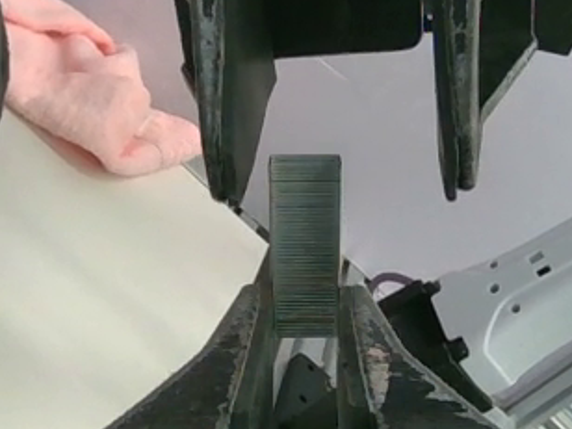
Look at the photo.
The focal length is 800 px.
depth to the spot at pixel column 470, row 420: 9 cm
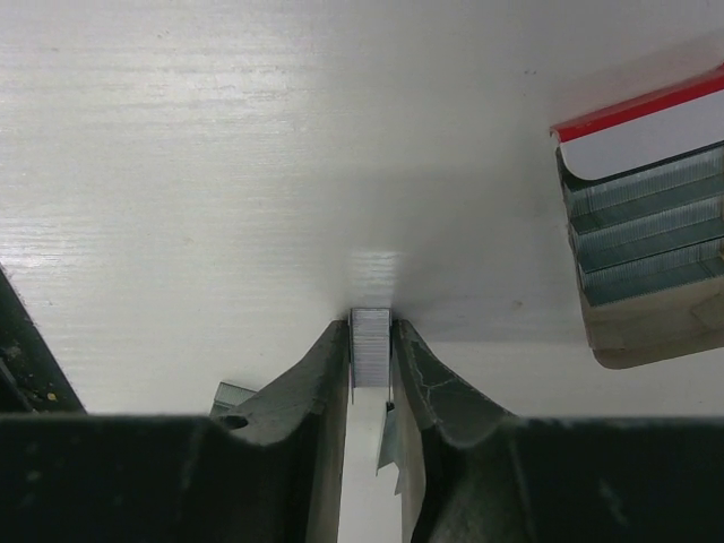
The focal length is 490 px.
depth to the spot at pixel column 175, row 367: 17 cm
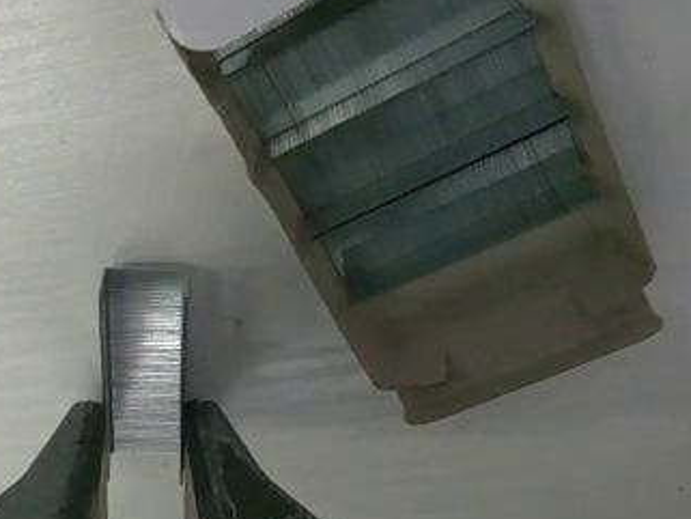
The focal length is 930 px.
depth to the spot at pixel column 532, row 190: 13 cm
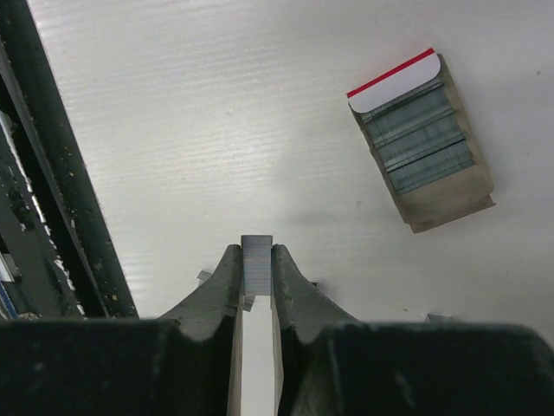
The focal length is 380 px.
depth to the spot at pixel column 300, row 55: 17 cm
